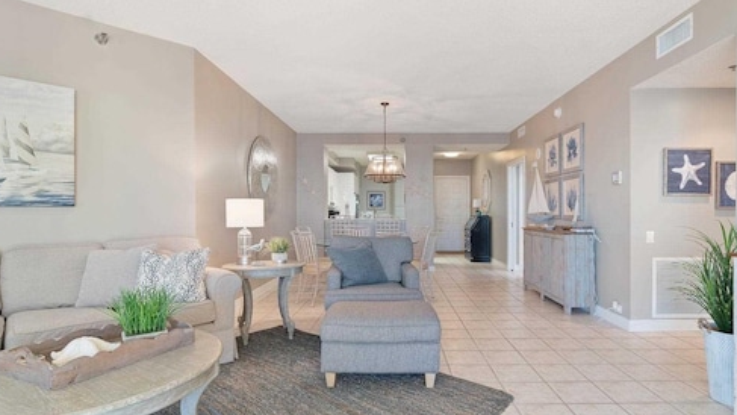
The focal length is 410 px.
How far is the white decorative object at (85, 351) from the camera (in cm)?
178.5
